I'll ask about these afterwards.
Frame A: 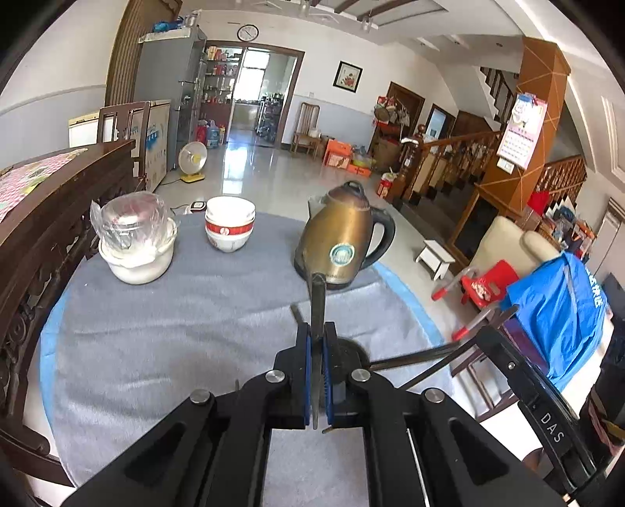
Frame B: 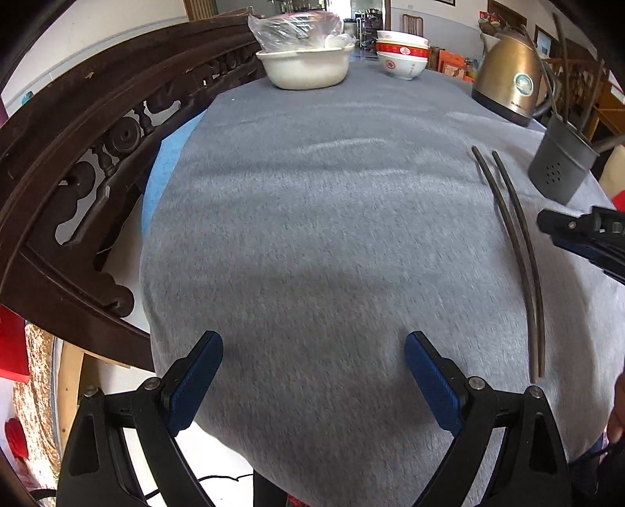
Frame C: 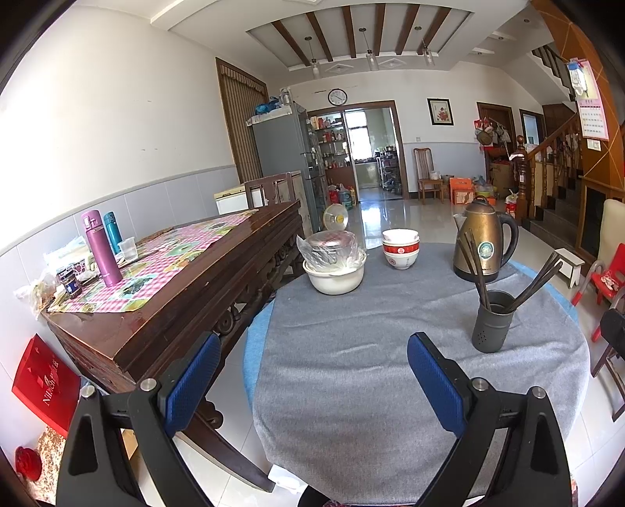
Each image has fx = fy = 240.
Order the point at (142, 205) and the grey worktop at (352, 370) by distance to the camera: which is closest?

the grey worktop at (352, 370)

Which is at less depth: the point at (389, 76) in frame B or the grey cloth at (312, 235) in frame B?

the grey cloth at (312, 235) in frame B

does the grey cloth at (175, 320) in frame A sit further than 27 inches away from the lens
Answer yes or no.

no

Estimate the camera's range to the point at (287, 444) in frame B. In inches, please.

about 4 inches

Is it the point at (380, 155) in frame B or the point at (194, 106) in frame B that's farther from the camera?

the point at (194, 106) in frame B

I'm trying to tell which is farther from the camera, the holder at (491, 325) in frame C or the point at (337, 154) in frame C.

the point at (337, 154) in frame C

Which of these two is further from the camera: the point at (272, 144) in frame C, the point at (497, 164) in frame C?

the point at (497, 164) in frame C

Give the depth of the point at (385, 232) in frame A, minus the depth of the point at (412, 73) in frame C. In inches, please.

-103 inches

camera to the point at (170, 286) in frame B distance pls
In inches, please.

about 6 inches

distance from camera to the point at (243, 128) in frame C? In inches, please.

about 99 inches

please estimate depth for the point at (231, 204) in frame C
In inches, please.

about 71 inches

